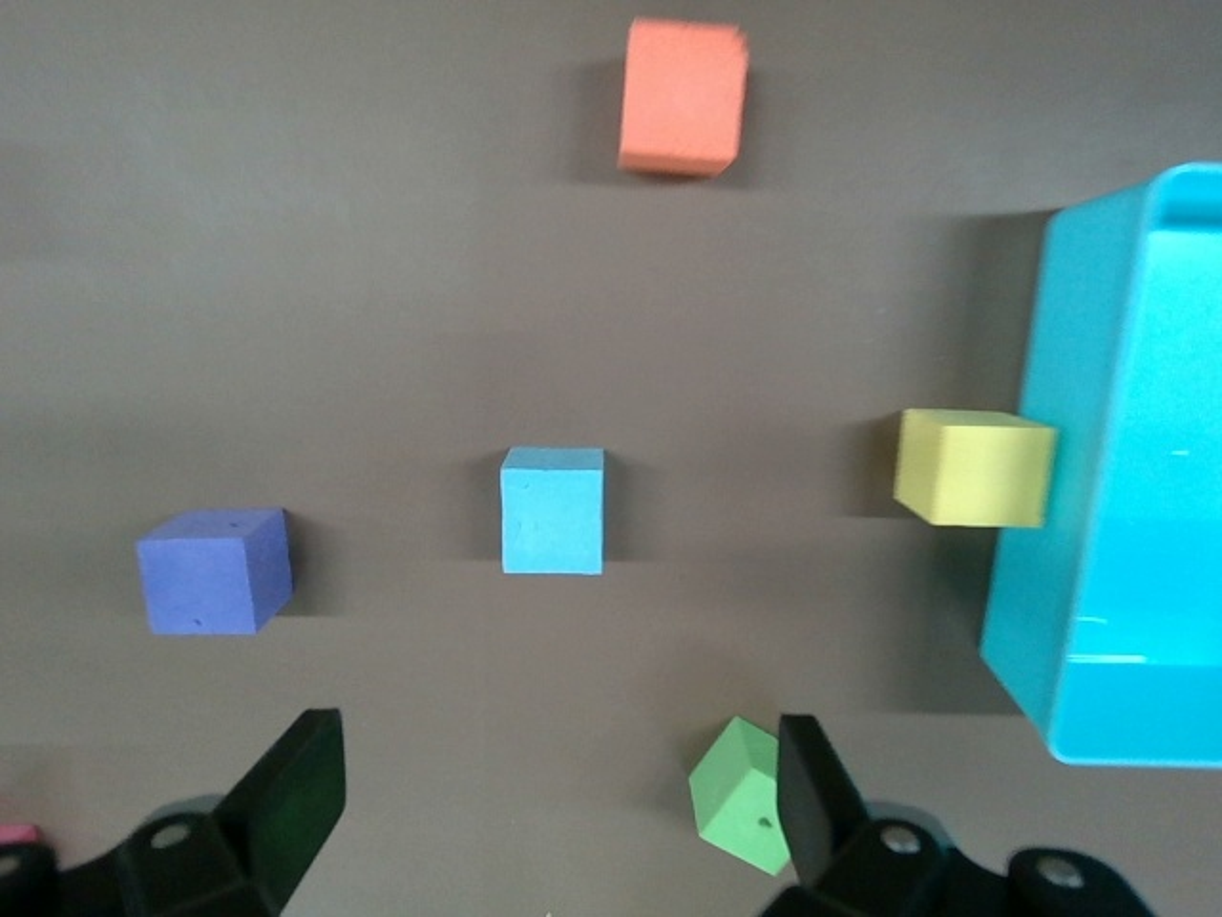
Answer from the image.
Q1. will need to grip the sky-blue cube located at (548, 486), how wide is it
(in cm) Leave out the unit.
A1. 5.7

